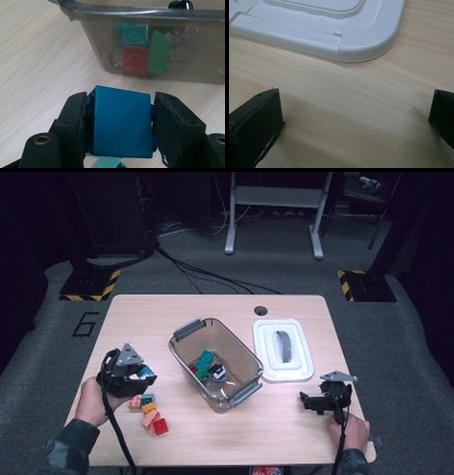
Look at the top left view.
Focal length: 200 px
the large blue brick seen at (x=121, y=122) - width (cm): 3
range to the large blue brick seen at (x=121, y=122) (cm): 10
